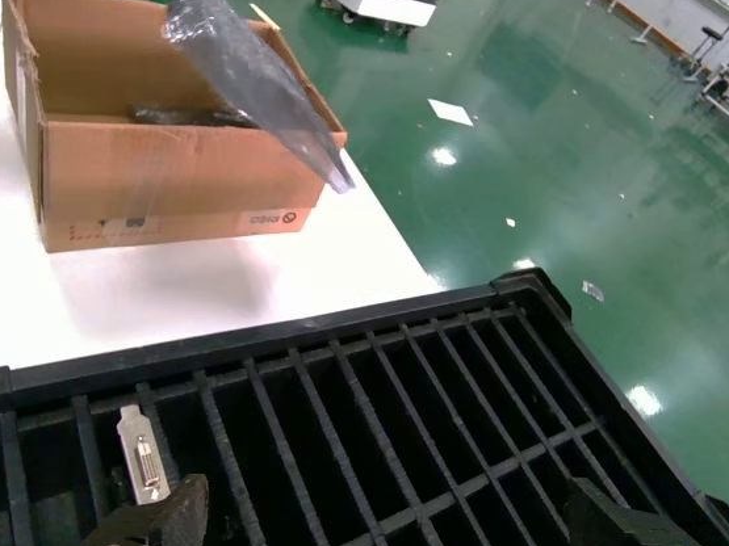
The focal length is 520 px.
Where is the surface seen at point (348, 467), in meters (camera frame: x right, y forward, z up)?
(-0.012, 0.373, -0.141)

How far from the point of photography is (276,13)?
9.236 ft

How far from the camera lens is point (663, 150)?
415.6 cm

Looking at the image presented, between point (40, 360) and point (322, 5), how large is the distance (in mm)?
3204

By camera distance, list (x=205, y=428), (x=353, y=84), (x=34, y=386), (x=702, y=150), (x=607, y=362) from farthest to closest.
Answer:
(x=702, y=150) → (x=353, y=84) → (x=607, y=362) → (x=205, y=428) → (x=34, y=386)

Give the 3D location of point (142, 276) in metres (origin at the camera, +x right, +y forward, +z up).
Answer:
(-0.241, 0.554, -0.004)

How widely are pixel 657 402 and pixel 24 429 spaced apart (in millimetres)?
2199

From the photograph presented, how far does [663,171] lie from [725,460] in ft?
8.35

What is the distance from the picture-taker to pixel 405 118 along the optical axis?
8.574 feet

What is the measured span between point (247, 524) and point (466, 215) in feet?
6.71

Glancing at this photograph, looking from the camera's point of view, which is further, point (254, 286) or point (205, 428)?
point (254, 286)

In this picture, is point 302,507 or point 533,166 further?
point 533,166

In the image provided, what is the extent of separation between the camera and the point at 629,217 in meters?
3.00

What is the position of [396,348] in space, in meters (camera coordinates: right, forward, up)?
(0.029, 0.478, -0.070)

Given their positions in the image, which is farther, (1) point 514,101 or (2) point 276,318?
(1) point 514,101

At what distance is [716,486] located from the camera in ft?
6.02

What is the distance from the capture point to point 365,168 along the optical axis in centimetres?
217.4

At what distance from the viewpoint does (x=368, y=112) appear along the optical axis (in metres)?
2.51

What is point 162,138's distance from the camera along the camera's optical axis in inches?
18.72

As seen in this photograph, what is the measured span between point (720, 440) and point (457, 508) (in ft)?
7.01

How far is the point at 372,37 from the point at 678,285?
2.23m

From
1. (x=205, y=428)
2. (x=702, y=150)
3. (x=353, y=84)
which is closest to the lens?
(x=205, y=428)

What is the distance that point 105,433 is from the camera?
0.33 meters
